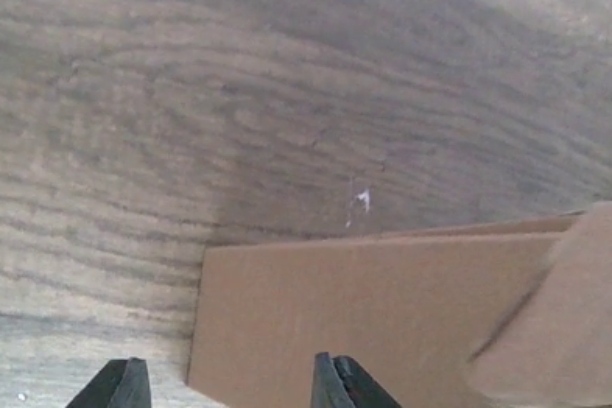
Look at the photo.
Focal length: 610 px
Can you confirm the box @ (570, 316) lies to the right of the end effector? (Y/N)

Y

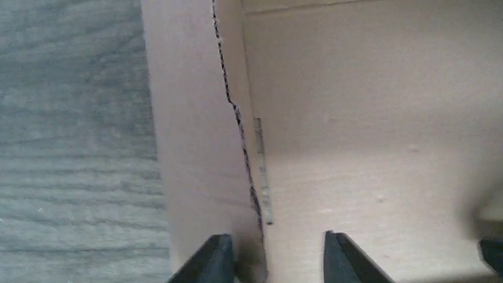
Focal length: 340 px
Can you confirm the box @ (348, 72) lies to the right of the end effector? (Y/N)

Y

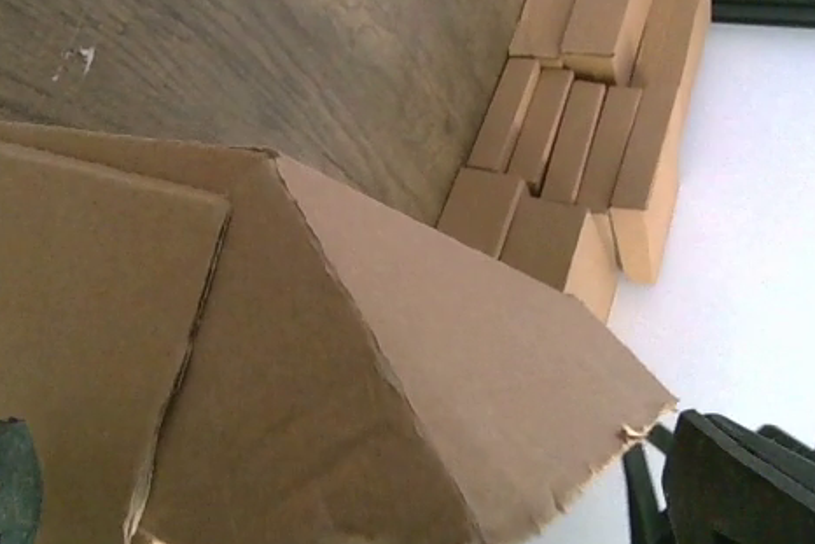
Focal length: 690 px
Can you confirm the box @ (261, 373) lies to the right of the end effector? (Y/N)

N

